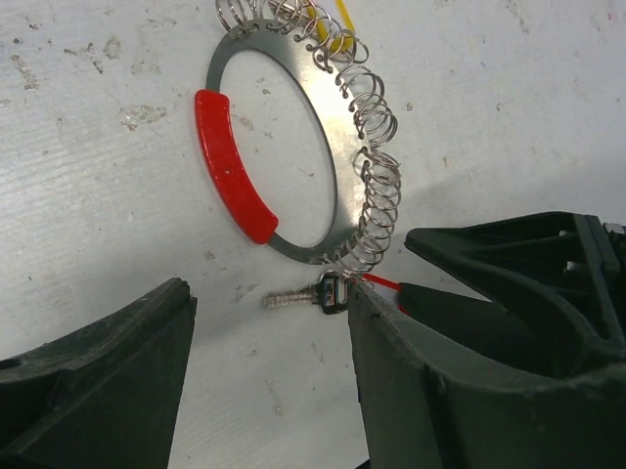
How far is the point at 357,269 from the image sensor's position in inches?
9.80

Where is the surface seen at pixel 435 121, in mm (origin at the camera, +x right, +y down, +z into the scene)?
(77, -71, 274)

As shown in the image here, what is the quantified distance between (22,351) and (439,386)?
183mm

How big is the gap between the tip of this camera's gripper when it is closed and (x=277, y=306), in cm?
8.1

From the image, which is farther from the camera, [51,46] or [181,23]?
[181,23]

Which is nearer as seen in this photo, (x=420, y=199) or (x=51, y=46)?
(x=51, y=46)

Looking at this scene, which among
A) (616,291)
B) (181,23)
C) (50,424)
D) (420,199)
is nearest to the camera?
(50,424)

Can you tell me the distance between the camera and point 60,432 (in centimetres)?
6.0

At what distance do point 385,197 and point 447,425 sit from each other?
20.7cm

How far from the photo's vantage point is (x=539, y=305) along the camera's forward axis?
163 millimetres

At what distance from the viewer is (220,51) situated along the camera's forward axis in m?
0.210

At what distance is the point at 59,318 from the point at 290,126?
0.147 m

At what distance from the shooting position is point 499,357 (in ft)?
0.693

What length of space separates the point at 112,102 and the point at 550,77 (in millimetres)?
303

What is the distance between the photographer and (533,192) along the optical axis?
317 mm

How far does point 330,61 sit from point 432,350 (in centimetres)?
19.5

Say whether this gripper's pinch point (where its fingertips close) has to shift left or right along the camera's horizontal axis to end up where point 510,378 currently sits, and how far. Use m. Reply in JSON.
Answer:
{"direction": "right", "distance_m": 0.045}

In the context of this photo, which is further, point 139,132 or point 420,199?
point 420,199

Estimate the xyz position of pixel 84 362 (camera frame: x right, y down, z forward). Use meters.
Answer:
(-0.041, 0.023, 0.072)

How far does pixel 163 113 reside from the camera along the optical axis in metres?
0.198

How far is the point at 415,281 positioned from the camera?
0.882ft

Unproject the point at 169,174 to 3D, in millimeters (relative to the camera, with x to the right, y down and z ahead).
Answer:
(-69, -29, 200)

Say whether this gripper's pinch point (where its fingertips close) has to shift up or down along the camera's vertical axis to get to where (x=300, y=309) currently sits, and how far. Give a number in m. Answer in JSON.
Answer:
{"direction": "down", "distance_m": 0.022}

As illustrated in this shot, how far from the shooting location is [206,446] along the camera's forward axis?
0.210 metres

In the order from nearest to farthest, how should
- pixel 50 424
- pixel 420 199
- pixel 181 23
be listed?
pixel 50 424, pixel 181 23, pixel 420 199

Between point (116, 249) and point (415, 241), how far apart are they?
151mm

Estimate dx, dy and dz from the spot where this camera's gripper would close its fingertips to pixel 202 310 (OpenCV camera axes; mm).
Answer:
(-39, 19, 60)
